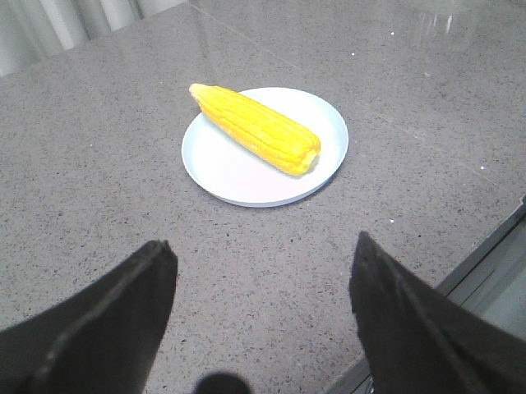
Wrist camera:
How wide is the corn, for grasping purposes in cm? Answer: 4.8 centimetres.
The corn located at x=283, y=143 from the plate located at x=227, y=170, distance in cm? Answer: 7.6 centimetres.
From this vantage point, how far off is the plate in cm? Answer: 43.9 centimetres.
